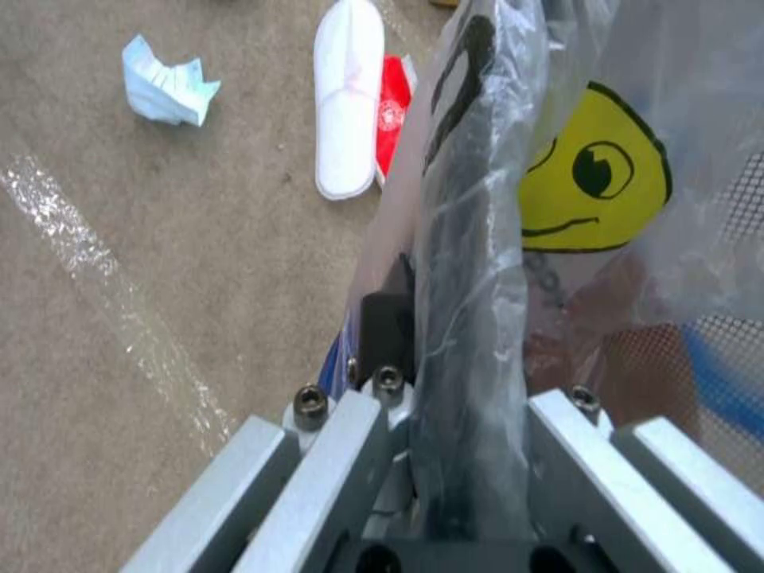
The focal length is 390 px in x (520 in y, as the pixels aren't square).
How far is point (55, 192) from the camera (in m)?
0.451
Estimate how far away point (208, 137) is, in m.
0.525
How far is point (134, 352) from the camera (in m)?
0.426
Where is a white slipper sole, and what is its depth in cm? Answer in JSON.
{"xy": [346, 138], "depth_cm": 55.9}
